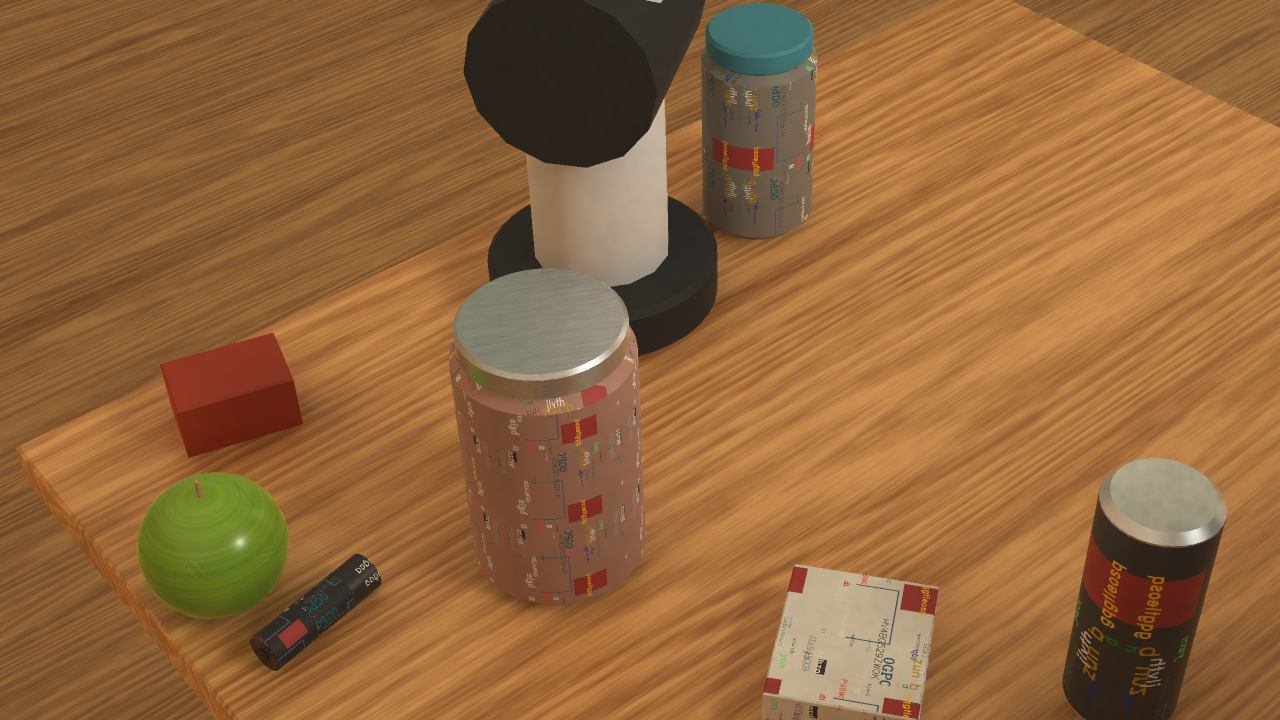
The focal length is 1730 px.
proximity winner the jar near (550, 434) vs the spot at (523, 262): the jar near (550, 434)
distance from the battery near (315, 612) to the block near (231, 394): 16.0cm
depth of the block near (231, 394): 95.7cm
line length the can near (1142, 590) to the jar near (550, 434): 27.0cm
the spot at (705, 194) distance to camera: 111.0cm
